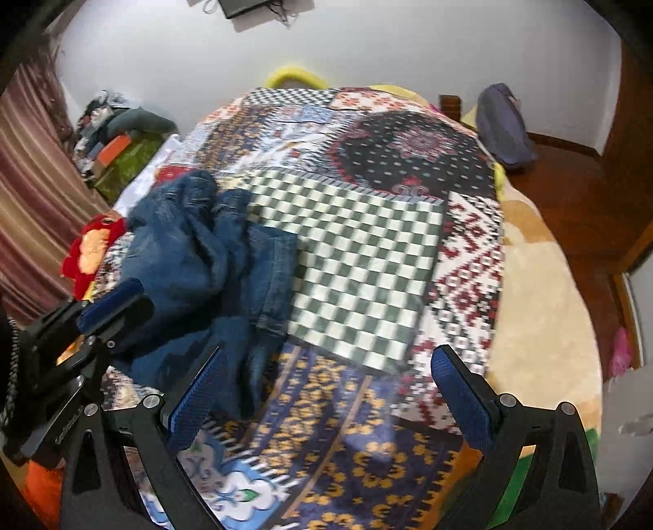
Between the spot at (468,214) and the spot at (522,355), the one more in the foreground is the spot at (522,355).
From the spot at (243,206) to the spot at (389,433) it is 26.9 centimeters.
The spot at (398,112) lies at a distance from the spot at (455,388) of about 48.8 centimeters.
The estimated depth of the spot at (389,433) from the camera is 16.8 centimeters.
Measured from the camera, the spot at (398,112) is 40.0 centimeters away.
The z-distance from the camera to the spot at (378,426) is 17.4 centimeters.
